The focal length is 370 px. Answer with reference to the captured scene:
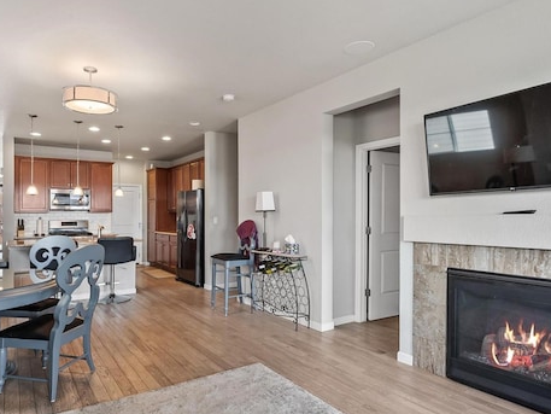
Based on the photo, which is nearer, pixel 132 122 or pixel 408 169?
pixel 408 169

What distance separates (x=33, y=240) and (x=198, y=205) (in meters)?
2.72

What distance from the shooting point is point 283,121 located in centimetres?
485

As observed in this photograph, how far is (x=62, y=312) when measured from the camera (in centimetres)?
244

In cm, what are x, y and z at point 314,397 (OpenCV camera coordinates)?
(26, 135, 268)

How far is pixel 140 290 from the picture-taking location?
6223 mm

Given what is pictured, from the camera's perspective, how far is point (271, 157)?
506 cm

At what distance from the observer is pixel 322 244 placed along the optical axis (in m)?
4.28

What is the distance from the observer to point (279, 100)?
4.85 m

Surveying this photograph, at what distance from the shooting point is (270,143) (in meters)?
5.09

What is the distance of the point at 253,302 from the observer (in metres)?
5.14

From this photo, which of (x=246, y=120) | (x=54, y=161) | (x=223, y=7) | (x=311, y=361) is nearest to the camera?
(x=223, y=7)

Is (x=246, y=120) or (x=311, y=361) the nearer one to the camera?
(x=311, y=361)

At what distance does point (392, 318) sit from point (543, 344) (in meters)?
2.35

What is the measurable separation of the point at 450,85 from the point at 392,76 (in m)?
0.56

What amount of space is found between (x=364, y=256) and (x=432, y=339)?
1.60 meters

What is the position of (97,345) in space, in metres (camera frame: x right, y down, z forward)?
(-1.79, 1.39, 3.54)

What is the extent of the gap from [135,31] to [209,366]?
2.84 meters

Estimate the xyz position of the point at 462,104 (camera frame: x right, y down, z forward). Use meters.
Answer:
(1.42, -0.79, 3.04)

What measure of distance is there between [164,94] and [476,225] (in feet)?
11.6

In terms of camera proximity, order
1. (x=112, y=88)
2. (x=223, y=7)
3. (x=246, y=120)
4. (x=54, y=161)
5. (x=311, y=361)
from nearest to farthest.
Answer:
(x=223, y=7) → (x=311, y=361) → (x=112, y=88) → (x=246, y=120) → (x=54, y=161)

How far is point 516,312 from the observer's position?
2.79 meters
